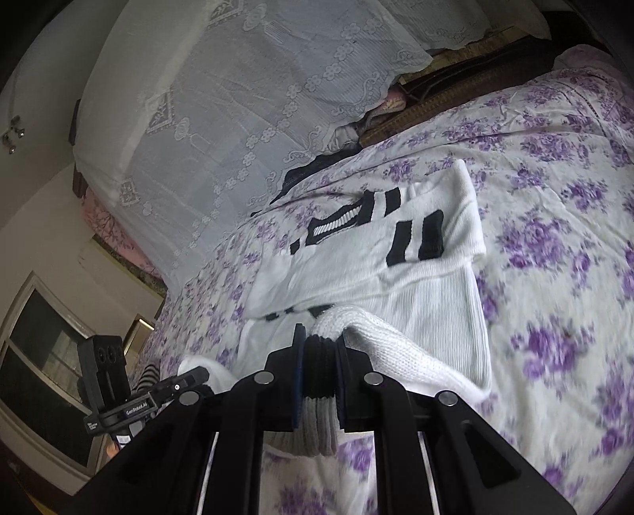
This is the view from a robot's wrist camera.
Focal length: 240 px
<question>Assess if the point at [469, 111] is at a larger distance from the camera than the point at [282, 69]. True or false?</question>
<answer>False.</answer>
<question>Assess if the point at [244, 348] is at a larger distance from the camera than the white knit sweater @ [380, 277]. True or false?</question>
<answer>True.</answer>
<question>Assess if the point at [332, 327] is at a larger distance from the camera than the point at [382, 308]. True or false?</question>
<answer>False.</answer>
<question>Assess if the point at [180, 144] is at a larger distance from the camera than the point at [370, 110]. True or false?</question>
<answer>True.</answer>
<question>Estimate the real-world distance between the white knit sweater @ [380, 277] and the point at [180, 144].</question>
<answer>About 837 millimetres.</answer>
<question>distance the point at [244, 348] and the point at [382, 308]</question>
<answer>About 231 millimetres.</answer>
